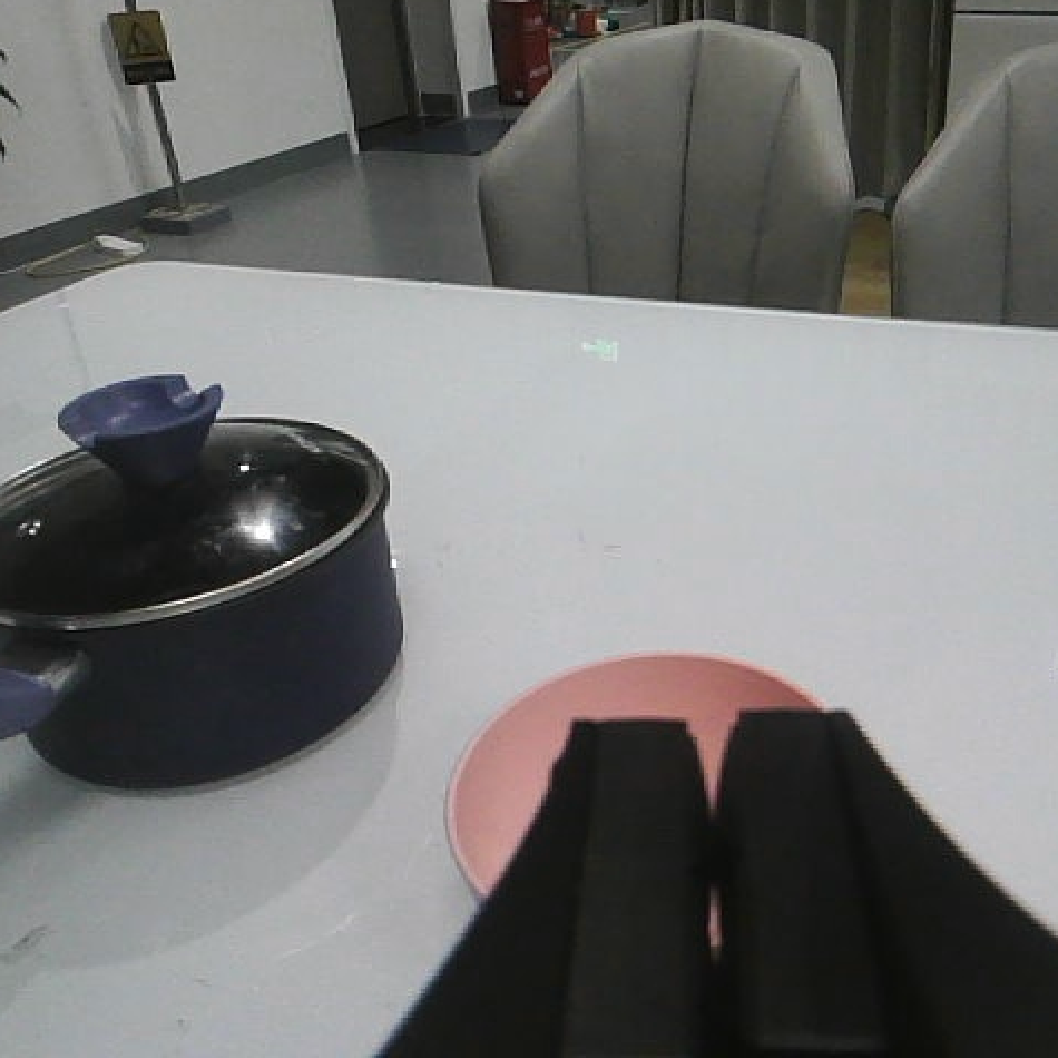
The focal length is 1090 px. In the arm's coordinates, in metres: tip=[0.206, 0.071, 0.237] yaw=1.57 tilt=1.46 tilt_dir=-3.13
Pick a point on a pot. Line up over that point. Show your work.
Pot: pixel (190, 611)
Where the gripper would land: (714, 798)
Offset right in the image ≈ -0.195 m
Offset up in the image ≈ 0.246 m
Image right, in the arm's axes = (cos(yaw), sin(yaw)) = (cos(1.57), sin(1.57)) = (0.001, 1.000)
Image up, in the arm's axes = (-sin(yaw), cos(yaw)) = (-1.000, 0.001)
Move = offset right × image right + offset up × image up = -0.195 × (0.001, 1.000) + 0.246 × (-1.000, 0.001) = (-0.246, -0.195) m
Target = tip + move = (0.206, 0.071) + (-0.246, -0.195) = (-0.040, -0.124) m
Length of the move = √((-0.246)² + (-0.195)²) = 0.314 m
Lined up before the move (within 0.02 m)? 0.314 ≥ 0.02, so no
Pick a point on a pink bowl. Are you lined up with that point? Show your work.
Pink bowl: pixel (502, 774)
Where the gripper would land: (714, 798)
Offset right in the image ≈ -0.083 m
Offset up in the image ≈ 0.204 m
Image right, in the arm's axes = (cos(yaw), sin(yaw)) = (cos(1.57), sin(1.57)) = (0.001, 1.000)
Image up, in the arm's axes = (-sin(yaw), cos(yaw)) = (-1.000, 0.001)
Move = offset right × image right + offset up × image up = -0.083 × (0.001, 1.000) + 0.204 × (-1.000, 0.001) = (-0.204, -0.083) m
Target = tip + move = (0.206, 0.071) + (-0.204, -0.083) = (0.002, -0.012) m
Length of the move = √((-0.204)² + (-0.083)²) = 0.220 m
Lined up (within 0.02 m)? 0.220 ≥ 0.02, so no
